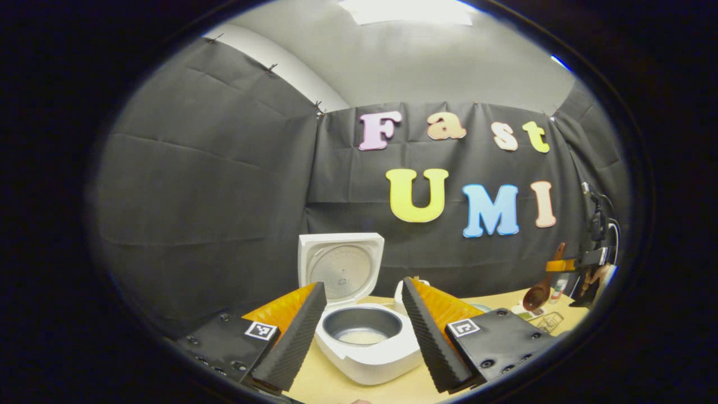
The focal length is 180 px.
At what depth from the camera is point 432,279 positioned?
0.822 meters

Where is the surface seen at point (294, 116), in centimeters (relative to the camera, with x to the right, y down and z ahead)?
(-44.1, -68.0, 104.5)

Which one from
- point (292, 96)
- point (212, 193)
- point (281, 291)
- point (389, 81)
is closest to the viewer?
point (212, 193)

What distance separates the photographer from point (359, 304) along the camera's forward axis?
1.698 ft

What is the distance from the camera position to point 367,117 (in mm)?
1169

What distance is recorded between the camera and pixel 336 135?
4.025 feet

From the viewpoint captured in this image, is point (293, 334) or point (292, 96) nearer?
point (293, 334)

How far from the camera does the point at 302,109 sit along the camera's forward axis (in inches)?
43.89

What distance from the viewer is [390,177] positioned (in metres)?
0.992

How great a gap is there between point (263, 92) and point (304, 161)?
622mm

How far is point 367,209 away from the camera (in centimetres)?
101.3

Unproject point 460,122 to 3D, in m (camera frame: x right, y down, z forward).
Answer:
(0.655, -0.591, 0.901)

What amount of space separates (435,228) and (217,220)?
1038 millimetres

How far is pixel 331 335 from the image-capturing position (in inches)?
13.17

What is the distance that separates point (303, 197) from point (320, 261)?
2.581ft

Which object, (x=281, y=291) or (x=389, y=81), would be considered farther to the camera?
(x=389, y=81)

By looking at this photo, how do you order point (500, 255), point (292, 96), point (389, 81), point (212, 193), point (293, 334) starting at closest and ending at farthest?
point (293, 334) < point (212, 193) < point (500, 255) < point (292, 96) < point (389, 81)

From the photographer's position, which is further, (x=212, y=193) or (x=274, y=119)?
(x=274, y=119)

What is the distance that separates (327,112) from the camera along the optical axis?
4.527 ft

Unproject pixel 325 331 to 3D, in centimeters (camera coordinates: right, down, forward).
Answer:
(-8.6, 37.6, 34.5)

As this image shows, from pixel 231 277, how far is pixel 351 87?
3173 mm

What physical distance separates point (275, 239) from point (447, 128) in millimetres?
1268

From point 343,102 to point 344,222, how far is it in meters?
2.825
